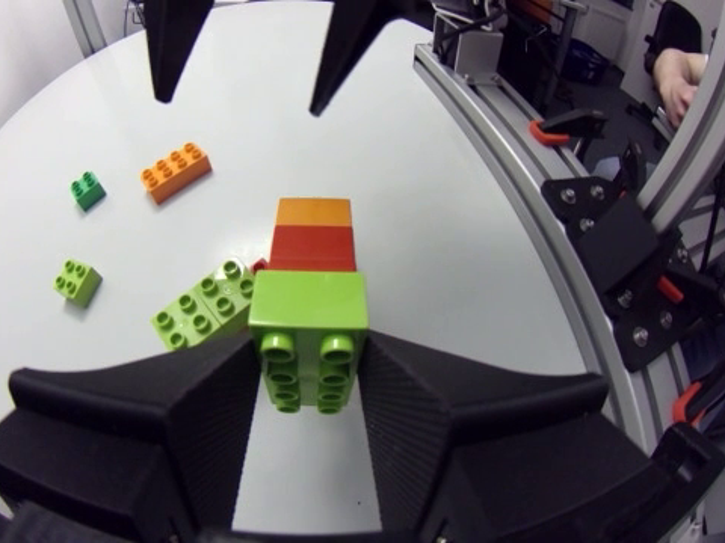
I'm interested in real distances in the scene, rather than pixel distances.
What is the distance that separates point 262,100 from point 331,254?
1.020 ft

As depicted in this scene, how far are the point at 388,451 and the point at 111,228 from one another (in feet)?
0.998

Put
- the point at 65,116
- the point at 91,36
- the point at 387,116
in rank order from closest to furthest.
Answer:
the point at 387,116, the point at 65,116, the point at 91,36

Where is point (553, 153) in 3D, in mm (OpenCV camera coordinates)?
(180, -102, 266)

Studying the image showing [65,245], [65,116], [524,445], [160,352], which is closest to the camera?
[524,445]

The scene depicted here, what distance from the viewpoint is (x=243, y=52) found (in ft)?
1.438

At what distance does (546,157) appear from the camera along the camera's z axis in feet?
0.859

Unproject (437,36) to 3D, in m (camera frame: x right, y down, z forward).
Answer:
(0.101, -0.272, 0.332)

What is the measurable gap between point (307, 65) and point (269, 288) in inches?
16.73

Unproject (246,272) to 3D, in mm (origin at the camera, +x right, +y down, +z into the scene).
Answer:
(-63, 1, 181)

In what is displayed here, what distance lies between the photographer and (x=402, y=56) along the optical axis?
1.409 feet

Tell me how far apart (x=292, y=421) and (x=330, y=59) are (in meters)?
0.188

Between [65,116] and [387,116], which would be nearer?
[387,116]

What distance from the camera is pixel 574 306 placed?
0.217 m

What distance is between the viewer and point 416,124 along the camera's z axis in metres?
0.336

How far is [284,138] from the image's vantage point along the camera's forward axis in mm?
316

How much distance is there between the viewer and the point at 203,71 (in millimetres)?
404

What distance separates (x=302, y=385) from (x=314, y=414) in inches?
3.45

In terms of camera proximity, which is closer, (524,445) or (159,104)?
(524,445)

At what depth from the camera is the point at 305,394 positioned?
12.0cm

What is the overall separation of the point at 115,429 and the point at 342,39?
5.54 inches

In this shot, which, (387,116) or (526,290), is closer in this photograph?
(526,290)

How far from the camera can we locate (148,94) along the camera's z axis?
0.375 metres
